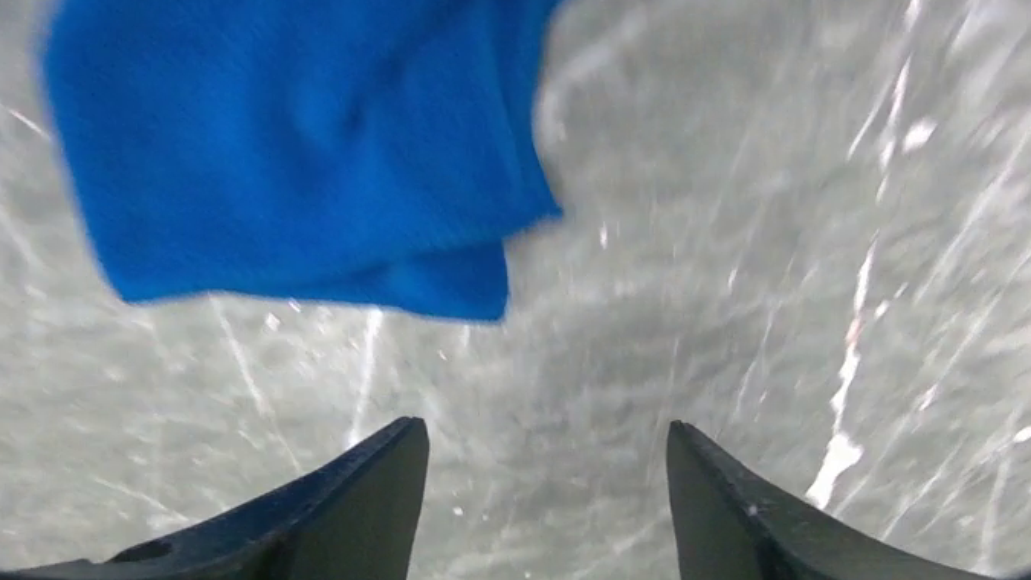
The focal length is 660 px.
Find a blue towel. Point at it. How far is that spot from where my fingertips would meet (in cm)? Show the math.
Where the fingertips would meet: pixel (545, 431), depth ≈ 14.9 cm
Blue towel: pixel (292, 116), depth ≈ 17.4 cm
Forward = object depth - fingertip depth = 17.4 - 14.9 = 2.5 cm
Right of the fingertips ≈ -6.8 cm
Down from the fingertips ≈ -8.0 cm
Distance = √(forward² + right² + down²) = √(2.5² + (-6.8)² + (-8.0)²) = 10.8 cm
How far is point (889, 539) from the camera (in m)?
0.29
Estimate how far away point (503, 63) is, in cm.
17.3
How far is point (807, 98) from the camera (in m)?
0.20
